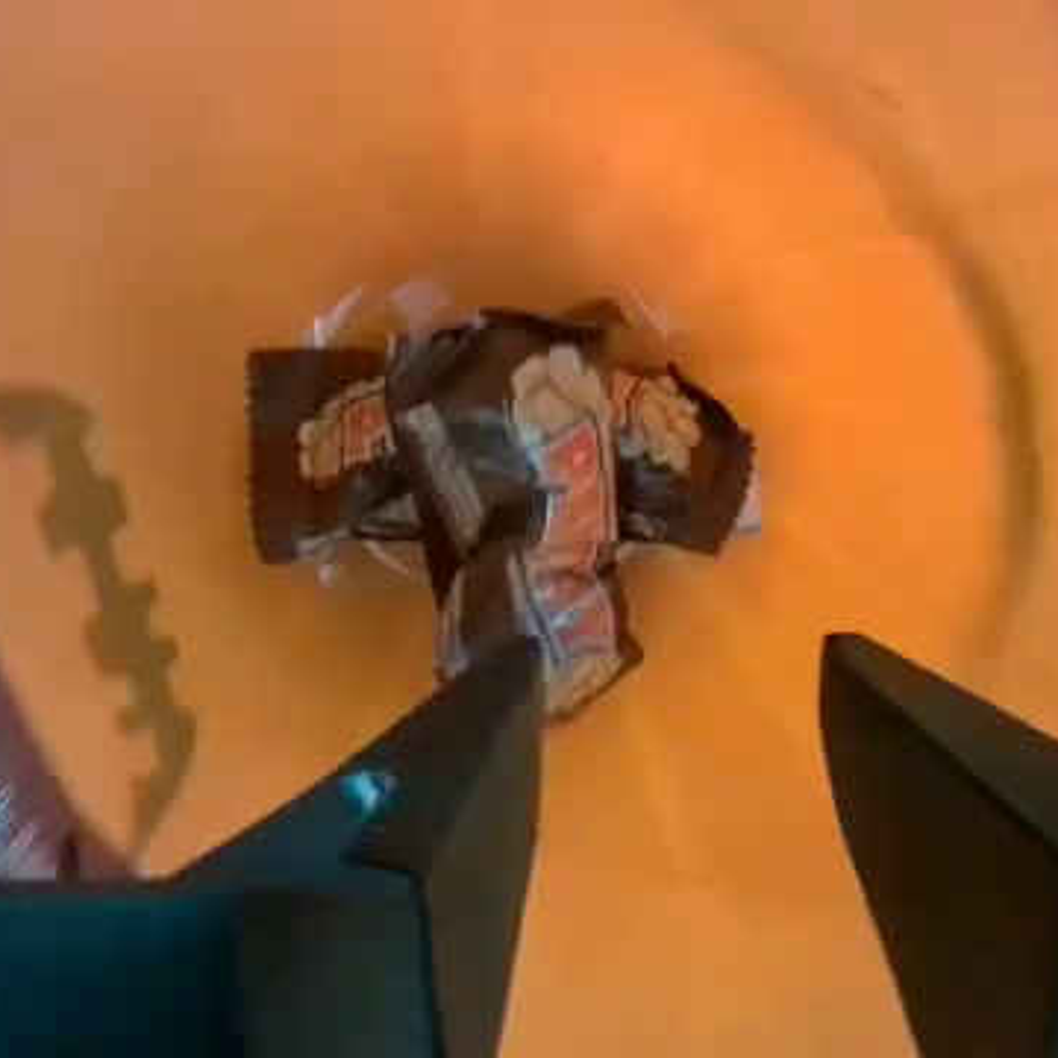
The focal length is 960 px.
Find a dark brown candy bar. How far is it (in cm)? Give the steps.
Pixel: (683, 471)
Opposite edges: (680, 370), (690, 546)
Size in the image = √((690 - 680)² + (546 - 370)²) = 176 px
Real size ≈ 3.4 cm
Depth = focal length × real size / size in the image = 960 × 3.4 / 176 = 18.5 cm
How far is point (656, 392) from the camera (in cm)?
18.4
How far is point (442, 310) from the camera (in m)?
0.184
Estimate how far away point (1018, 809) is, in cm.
6.7
